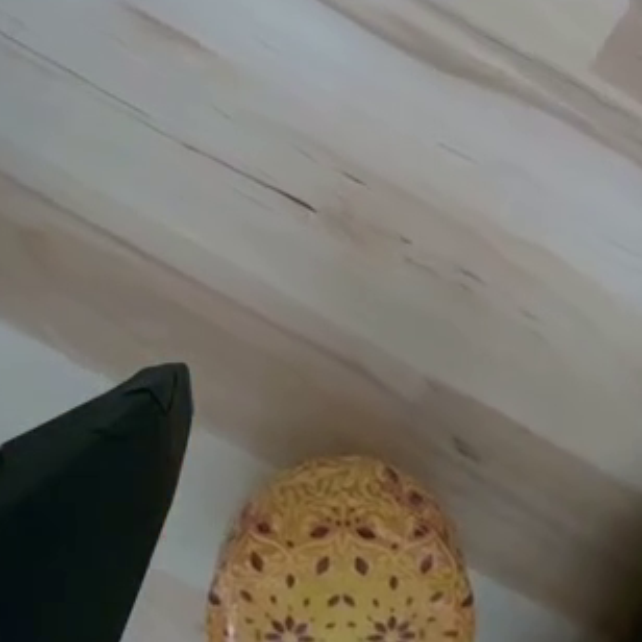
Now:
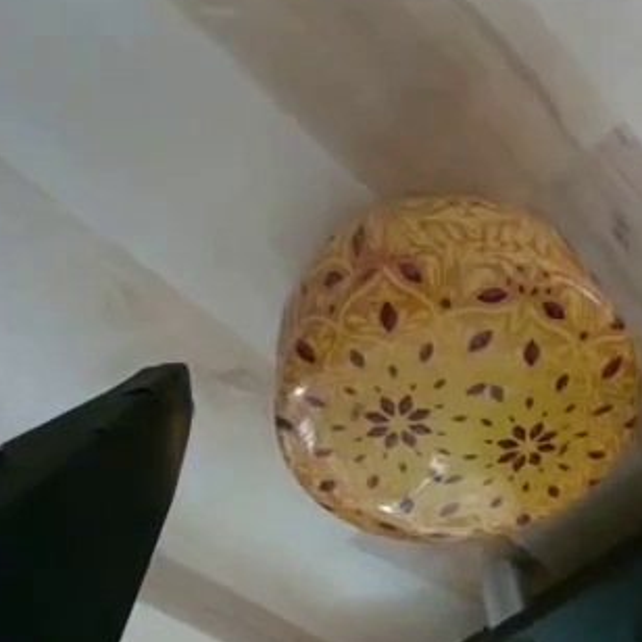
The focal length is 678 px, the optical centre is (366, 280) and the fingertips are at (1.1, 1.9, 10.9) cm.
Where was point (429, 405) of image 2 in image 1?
[305, 619]
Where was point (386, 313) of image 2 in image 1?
[255, 559]
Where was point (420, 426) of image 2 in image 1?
[305, 637]
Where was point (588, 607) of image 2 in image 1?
out of view
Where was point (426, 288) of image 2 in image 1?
[275, 536]
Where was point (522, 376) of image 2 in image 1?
[362, 587]
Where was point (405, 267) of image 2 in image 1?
[260, 525]
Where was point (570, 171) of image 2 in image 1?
[403, 414]
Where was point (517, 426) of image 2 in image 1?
[377, 622]
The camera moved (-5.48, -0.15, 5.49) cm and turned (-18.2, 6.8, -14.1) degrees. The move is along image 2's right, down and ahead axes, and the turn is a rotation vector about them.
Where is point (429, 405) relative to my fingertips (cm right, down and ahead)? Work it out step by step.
Match in image 1: (305, 619)
Lens distortion: small
Corrected for the turn = (305, 619) rotated by (18.2, -6.8, 14.1) degrees = (182, 354)
Parallax in x = 182 - 429 = -247 px
Pixels from centre = 182 - 366 = -184 px
Depth = (focal length * move right - pixels from centre * move ahead) / parallax = (678 * (-5.48) - (-184) * 5.49) / (-247) = (-3715.44 - (-1010.16)) / (-247) = -2705.28 / (-247) = 11.0 cm
Right of the camera = (x - centre x) * depth / focal length = (429 - 366) * 11.0 / 678 = 1.0 cm
Down from the camera = (y - centre y) * depth / focal length = (405 - 280) * 11.0 / 678 = 2.0 cm
From the fingertips = (right, down, depth) - fingertips = (1.0, 2.0, 11.0) - (1.1, 1.9, 10.9) = (-0.1, 0.1, 0.1) cm
Would the fingertips close on that exact spot? yes
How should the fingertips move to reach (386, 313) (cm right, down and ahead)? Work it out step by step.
Match in image 1: (255, 559)
Lens distortion: small
Corrected for the turn = (255, 559) rotated by (18.2, -6.8, 14.1) degrees = (144, 293)
Parallax in x = 144 - 386 = -242 px
Pixels from centre = 144 - 366 = -222 px
Depth = (focal length * move right - pixels from centre * move ahead) / parallax = (678 * (-5.48) - (-222) * 5.49) / (-242) = (-3715.44 - (-1218.78)) / (-242) = -2496.66 / (-242) = 10.3 cm
Right of the camera = (x - centre x) * depth / focal length = (386 - 366) * 10.3 / 678 = 0.3 cm
Down from the camera = (y - centre y) * depth / focal length = (313 - 280) * 10.3 / 678 = 0.5 cm
From the fingertips = (right, down, depth) - fingertips = (0.3, 0.5, 10.3) - (1.1, 1.9, 10.9) = (-0.8, -1.4, -0.6) cm
Would the fingertips close on that exact spot? maybe
